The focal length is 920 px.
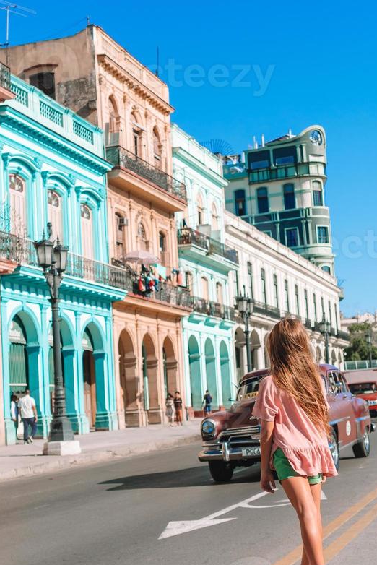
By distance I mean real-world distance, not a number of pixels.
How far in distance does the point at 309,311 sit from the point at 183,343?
29.7m

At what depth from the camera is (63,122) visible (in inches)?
1264

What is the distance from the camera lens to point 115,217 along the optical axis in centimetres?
3639

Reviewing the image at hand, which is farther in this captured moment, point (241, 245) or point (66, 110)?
point (241, 245)

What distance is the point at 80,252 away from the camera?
32712 mm

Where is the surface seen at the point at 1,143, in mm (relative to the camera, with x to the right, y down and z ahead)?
(-5651, -4191, 27688)

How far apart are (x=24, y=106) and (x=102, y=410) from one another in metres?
11.2

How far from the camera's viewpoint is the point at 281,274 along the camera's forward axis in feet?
205

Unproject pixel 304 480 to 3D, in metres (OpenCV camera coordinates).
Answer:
(0.70, 1.19, 5.60)

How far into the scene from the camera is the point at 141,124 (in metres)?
39.7

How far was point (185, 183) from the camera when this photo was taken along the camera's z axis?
44724 mm

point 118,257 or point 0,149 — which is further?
point 118,257

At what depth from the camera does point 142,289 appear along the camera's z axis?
3617 centimetres

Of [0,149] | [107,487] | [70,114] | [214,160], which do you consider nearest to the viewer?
[107,487]

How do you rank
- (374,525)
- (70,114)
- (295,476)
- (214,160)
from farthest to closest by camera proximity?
(214,160)
(70,114)
(374,525)
(295,476)

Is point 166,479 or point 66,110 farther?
point 66,110

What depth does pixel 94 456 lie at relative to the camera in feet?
69.3

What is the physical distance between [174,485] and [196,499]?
1992 millimetres

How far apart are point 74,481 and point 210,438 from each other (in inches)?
131

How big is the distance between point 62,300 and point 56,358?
8.91 m

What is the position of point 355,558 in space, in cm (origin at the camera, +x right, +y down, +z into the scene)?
(127, 210, 710)

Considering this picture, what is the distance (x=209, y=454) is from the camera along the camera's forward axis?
13.5m

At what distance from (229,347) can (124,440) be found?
2341 cm
